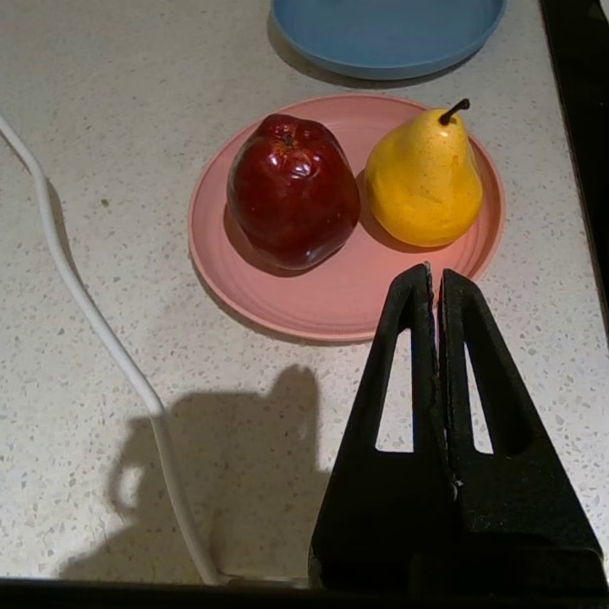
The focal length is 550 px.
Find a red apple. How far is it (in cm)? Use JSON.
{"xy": [292, 187], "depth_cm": 28.1}
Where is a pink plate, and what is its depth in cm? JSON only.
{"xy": [318, 305], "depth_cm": 33.1}
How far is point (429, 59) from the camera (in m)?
0.40
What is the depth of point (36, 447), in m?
0.29
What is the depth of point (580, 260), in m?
0.34
